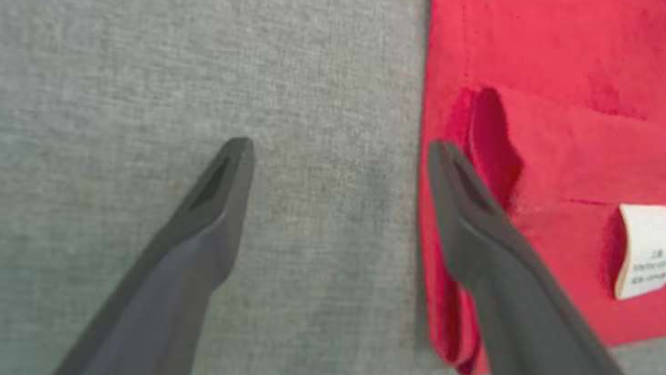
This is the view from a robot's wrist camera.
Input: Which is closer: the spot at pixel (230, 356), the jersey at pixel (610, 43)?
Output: spot at pixel (230, 356)
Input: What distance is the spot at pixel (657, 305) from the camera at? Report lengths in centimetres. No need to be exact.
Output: 17
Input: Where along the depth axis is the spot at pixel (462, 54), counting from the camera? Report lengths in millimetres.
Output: 133
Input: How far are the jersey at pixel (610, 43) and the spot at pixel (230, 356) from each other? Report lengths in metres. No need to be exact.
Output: 0.16
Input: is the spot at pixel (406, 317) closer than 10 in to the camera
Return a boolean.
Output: true
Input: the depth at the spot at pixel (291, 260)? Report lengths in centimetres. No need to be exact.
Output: 12
